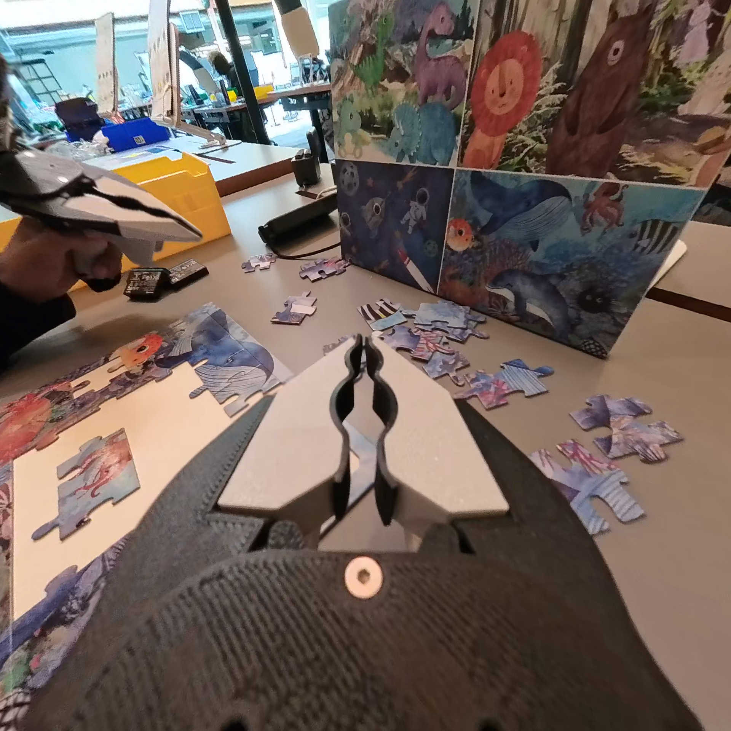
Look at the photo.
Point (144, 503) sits 0.197 m from the camera.
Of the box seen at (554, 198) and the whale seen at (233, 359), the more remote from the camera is the whale.
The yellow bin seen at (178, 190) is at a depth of 0.447 m.
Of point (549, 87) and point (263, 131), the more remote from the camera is point (263, 131).
